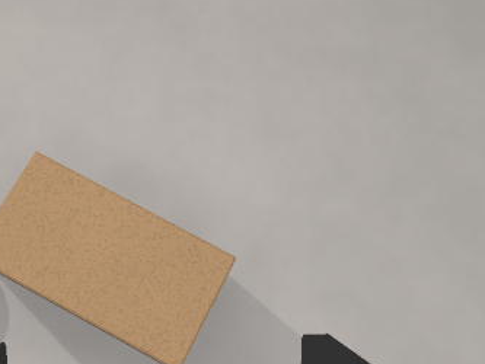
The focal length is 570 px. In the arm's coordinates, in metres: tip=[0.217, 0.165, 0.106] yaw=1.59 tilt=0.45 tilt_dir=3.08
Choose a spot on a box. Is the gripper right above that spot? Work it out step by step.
Box: at (105, 259)
Going straight down, the gripper lands at: (146, 359)
Gap right in the image ≈ -0.015 m
Gap up in the image ≈ 0.036 m
Image right, in the arm's axes = (cos(yaw), sin(yaw)) = (cos(1.59), sin(1.59)) = (-0.019, 1.000)
Image up, in the arm's axes = (-sin(yaw), cos(yaw)) = (-1.000, -0.019)
Move = gap right · image right + gap up · image up = -0.015 · (-0.019, 1.000) + 0.036 · (-1.000, -0.019) = (-0.036, -0.016) m
Goal = tip + move = (0.217, 0.165) + (-0.036, -0.016) = (0.181, 0.149) m
Distance to move = √((-0.036)² + (-0.016)²) = 0.039 m
Lined up (within 0.02 m)? 0.039 ≥ 0.02, so no
